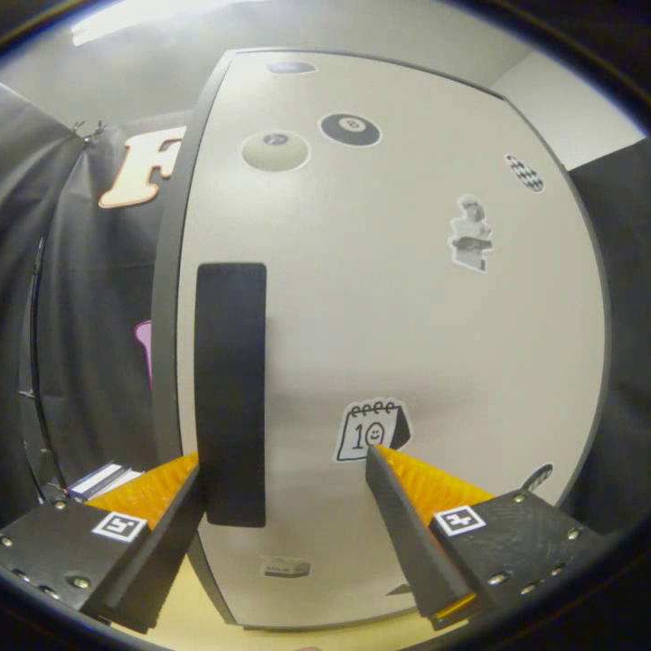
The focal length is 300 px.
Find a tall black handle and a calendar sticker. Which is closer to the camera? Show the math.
Tall black handle: pixel (231, 389), depth ≈ 11.6 cm
Calendar sticker: pixel (372, 430), depth ≈ 15.5 cm
Depths: 11.6 < 15.5
Answer: tall black handle
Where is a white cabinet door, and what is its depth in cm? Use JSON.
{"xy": [411, 316], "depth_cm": 15.5}
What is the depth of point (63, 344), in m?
0.59
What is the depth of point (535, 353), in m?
0.16
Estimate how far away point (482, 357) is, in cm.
15.8
